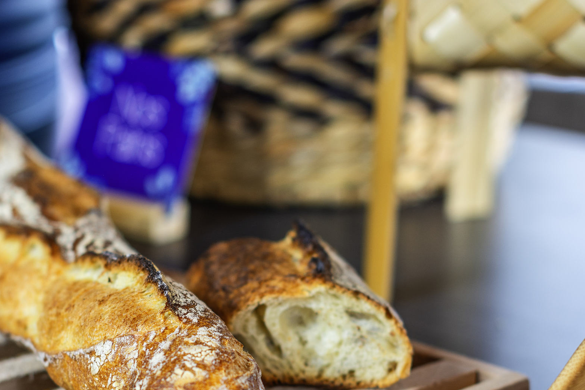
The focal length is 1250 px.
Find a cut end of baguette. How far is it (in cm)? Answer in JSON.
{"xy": [303, 311], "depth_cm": 53.3}
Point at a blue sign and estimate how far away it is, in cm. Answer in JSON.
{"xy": [142, 121], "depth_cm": 83.6}
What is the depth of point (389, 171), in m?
0.697
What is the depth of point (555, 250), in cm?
80.0
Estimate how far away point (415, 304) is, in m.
0.711
